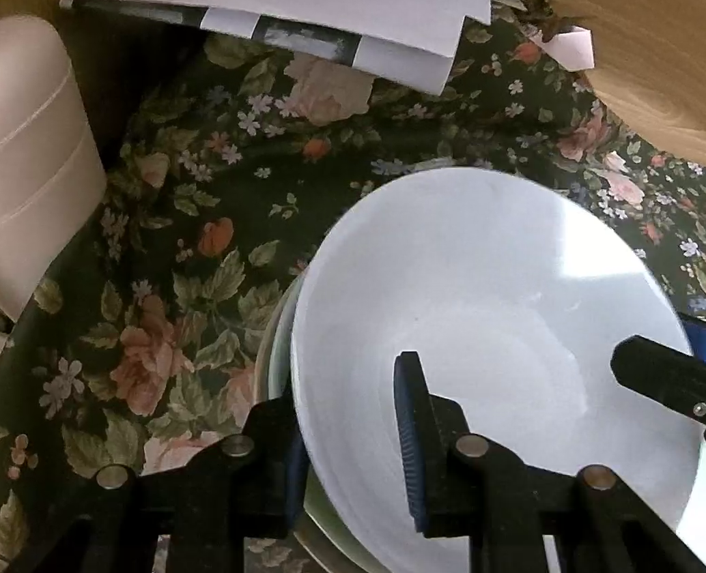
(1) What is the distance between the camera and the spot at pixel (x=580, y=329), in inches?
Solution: 6
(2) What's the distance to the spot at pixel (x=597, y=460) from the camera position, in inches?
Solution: 5
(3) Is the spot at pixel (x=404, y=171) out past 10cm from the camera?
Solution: Yes.
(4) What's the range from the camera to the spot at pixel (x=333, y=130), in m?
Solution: 0.26
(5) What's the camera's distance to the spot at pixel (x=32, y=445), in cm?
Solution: 12
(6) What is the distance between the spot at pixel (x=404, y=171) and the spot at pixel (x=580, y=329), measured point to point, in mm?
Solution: 161
